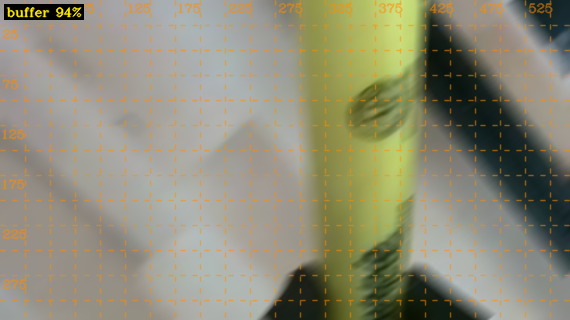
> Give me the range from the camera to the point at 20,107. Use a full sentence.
In this image, the depth of the point at 20,107 is roughly 21.5 centimetres.
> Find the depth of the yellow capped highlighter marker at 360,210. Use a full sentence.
In this image, the depth of the yellow capped highlighter marker at 360,210 is roughly 8.6 centimetres.
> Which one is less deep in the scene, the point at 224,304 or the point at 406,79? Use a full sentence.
Comparing the point at 224,304 with the point at 406,79, the nearer to the camera is the point at 406,79.
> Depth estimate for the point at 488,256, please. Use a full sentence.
The point at 488,256 appears at a camera distance of 20.6 centimetres.
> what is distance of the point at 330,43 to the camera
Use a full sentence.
The distance from the camera to the point at 330,43 is 7.7 centimetres.
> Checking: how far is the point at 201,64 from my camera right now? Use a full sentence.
The z-distance from the camera to the point at 201,64 is 20.3 centimetres.
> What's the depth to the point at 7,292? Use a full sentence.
The point at 7,292 lies at roughly 23.5 centimetres from the camera.
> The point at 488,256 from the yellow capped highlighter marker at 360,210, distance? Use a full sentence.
As the crow flies, the point at 488,256 to the yellow capped highlighter marker at 360,210 is 14.2 centimetres.
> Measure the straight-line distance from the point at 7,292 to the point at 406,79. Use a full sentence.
The direct distance between the point at 7,292 and the point at 406,79 works out to 22.0 centimetres.
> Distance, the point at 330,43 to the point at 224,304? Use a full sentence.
The segment joining the point at 330,43 and the point at 224,304 has a length of 17.0 centimetres.
